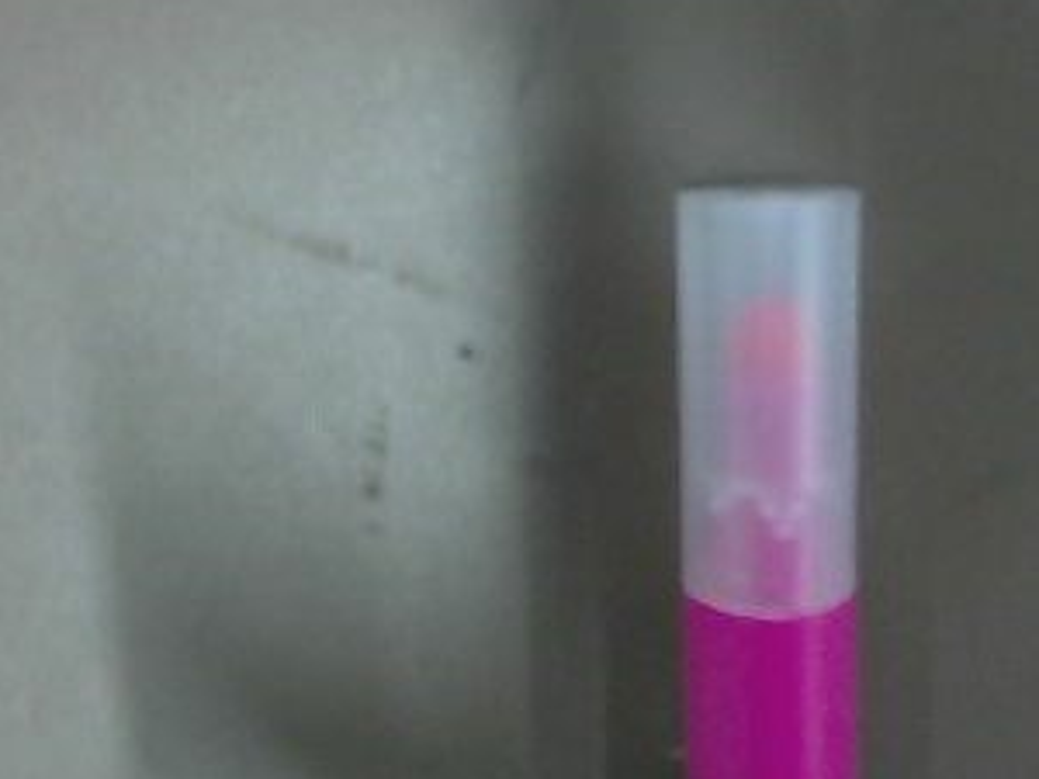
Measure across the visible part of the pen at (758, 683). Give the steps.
Physical size ≈ 1.4 cm
Endpoints: (687, 683), (853, 683)
Size in the image = 853 − 687 = 166 px
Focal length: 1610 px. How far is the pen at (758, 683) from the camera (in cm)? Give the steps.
Distance = focal length × physical size ÷ size in the image = 1610 × 1.4 ÷ 166 = 13.6 cm
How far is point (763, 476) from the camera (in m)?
0.133
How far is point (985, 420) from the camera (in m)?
0.147
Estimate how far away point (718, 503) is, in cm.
13.5
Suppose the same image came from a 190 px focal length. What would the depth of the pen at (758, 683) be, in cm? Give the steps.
Distance = focal length × physical size ÷ size in the image = 190 × 1.4 ÷ 166 = 1.6 cm
